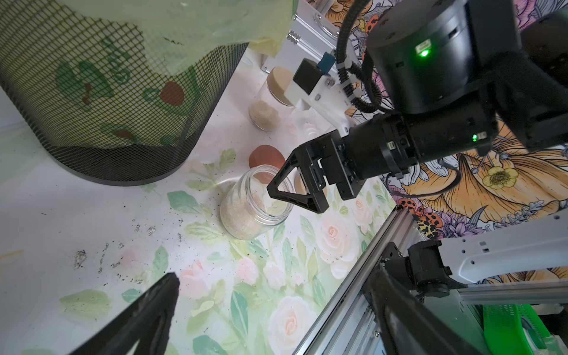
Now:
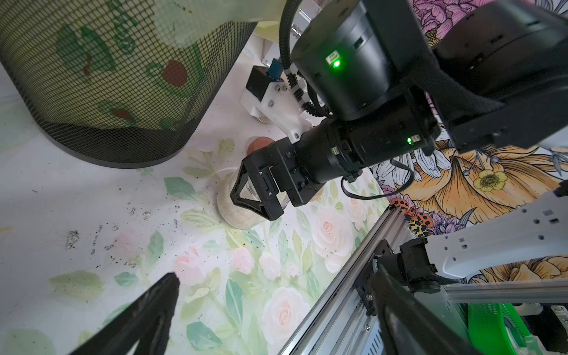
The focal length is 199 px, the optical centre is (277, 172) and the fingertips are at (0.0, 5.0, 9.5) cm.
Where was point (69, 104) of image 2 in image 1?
[72, 130]
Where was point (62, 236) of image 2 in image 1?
[70, 256]
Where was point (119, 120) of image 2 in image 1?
[121, 140]
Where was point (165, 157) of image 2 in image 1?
[168, 172]
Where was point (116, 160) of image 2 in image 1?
[119, 179]
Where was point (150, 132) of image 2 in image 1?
[151, 149]
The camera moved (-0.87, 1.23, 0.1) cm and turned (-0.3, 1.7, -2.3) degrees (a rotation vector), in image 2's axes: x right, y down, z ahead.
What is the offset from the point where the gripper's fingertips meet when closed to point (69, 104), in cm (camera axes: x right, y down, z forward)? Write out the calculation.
In image 1: (72, 130)
Lens distortion: small, but non-square pixels can throw off triangulation
Depth by eye: about 18.8 cm
Right of the camera: about -19.7 cm
Down from the camera: about -5.9 cm
From the fingertips = (right, down, depth) - fingertips = (-19.7, -5.9, 18.8) - (0.0, 5.0, 9.5) = (-19.7, -10.9, 9.3) cm
Would closing now pinch that exact spot? no
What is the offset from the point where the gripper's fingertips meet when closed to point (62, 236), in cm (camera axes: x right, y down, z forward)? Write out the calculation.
In image 1: (70, 256)
Lens distortion: small, but non-square pixels can throw off triangulation
Depth by eye: about 20.5 cm
Right of the camera: about -22.2 cm
Down from the camera: about 6.3 cm
From the fingertips = (right, down, depth) - fingertips = (-22.2, 6.3, 20.5) - (0.0, 5.0, 9.5) = (-22.2, 1.3, 11.0) cm
Would closing now pinch that exact spot? no
